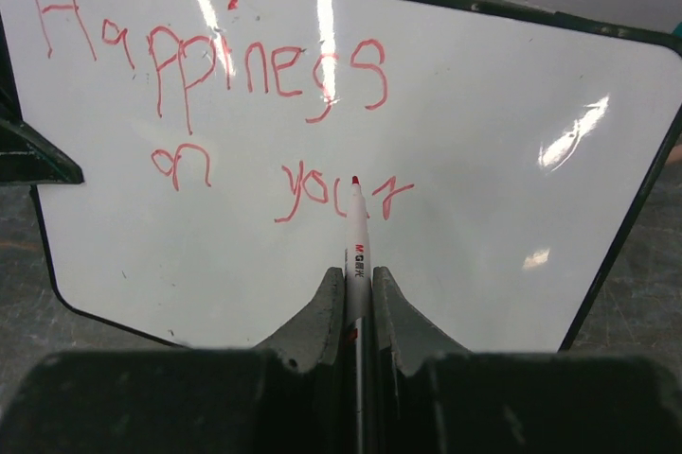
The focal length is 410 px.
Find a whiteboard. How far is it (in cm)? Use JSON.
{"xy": [496, 120], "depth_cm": 21.8}
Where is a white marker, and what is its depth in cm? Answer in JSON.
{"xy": [357, 243], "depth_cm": 15.4}
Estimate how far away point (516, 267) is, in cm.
24.7
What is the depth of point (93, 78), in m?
0.276
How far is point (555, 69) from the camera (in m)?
0.203
